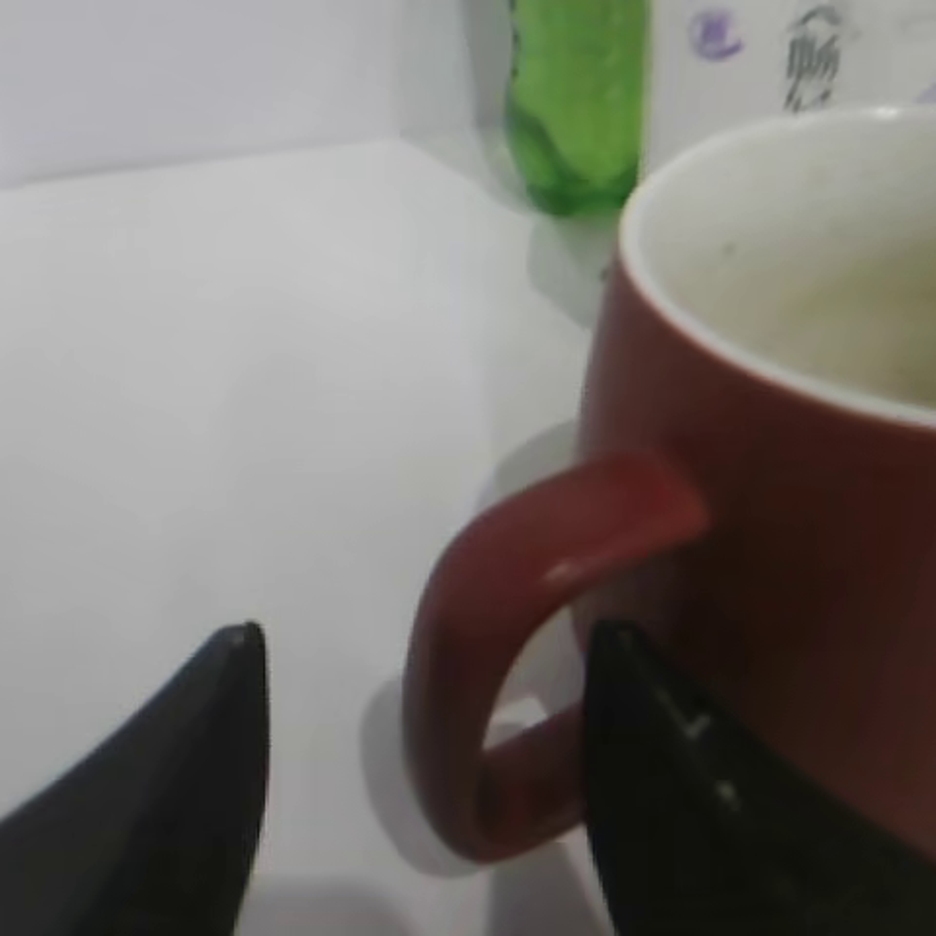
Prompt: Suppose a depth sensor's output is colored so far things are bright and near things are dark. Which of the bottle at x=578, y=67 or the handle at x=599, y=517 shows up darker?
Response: the handle

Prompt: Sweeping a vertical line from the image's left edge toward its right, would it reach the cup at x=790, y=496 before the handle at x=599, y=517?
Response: no

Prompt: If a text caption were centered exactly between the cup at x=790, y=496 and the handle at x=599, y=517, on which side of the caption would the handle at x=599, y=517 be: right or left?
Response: left

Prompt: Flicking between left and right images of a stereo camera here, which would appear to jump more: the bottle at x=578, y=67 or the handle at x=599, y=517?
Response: the handle

